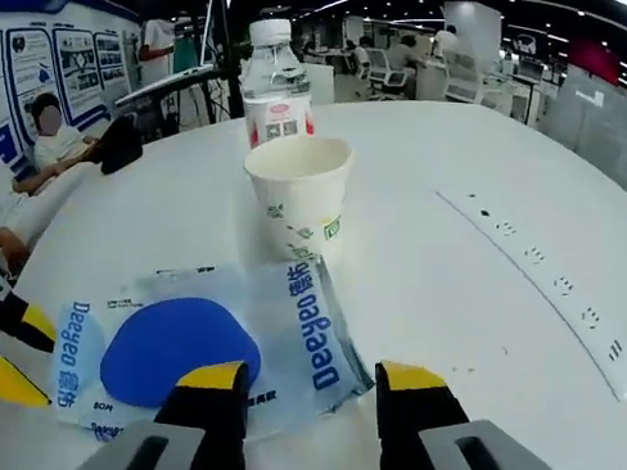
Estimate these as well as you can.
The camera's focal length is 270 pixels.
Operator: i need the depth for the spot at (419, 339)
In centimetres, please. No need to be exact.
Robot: approx. 16 centimetres
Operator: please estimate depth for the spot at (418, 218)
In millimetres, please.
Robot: approx. 255 millimetres
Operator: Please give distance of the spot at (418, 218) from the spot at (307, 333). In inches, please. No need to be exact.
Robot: approx. 7 inches
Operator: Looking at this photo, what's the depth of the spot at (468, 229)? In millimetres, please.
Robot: approx. 240 millimetres
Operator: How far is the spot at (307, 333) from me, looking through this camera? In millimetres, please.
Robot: approx. 149 millimetres
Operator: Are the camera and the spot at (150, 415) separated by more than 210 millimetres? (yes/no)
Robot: no
